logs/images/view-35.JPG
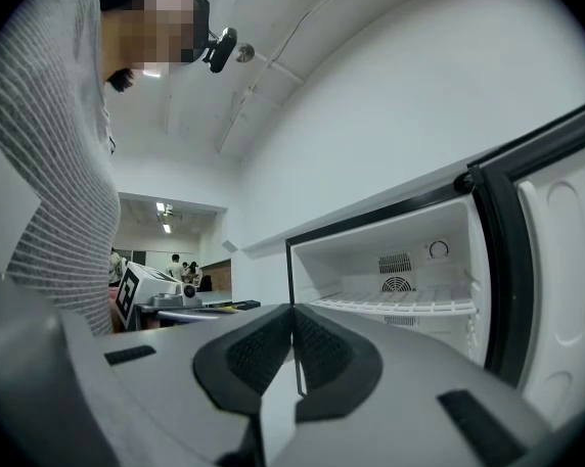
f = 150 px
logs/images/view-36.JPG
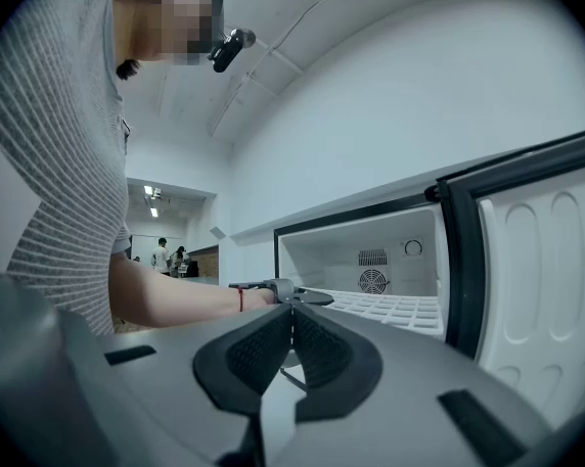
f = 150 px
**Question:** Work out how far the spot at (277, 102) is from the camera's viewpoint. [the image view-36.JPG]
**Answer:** Approximately 1558 millimetres

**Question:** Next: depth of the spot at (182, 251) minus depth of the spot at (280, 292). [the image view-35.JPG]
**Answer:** Approximately 2912 millimetres

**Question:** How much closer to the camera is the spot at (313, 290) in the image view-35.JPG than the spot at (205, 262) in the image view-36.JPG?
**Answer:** 2720 millimetres

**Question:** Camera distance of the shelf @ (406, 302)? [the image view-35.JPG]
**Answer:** Approximately 252 millimetres

